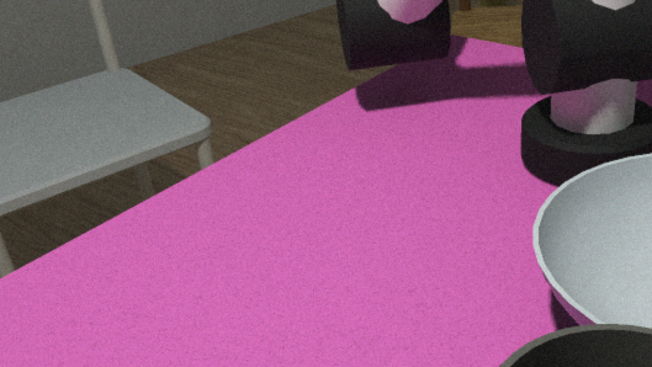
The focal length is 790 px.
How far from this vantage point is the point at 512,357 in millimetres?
250

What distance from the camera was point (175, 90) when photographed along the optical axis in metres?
2.843

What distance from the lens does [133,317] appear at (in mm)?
474

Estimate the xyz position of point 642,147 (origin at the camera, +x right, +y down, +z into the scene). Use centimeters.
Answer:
(21.4, -2.5, 52.0)

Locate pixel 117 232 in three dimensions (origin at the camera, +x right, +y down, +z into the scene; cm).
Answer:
(-14.3, 3.4, 56.0)

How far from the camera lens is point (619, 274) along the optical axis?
44.3 cm

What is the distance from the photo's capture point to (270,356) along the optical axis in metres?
0.428

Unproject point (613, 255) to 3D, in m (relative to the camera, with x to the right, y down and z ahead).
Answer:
(0.168, 0.042, 0.450)

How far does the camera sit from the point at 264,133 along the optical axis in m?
2.460

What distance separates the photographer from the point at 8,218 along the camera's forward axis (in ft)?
7.130

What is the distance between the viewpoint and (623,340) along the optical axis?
0.839 feet

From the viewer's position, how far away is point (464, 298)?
45.1 centimetres
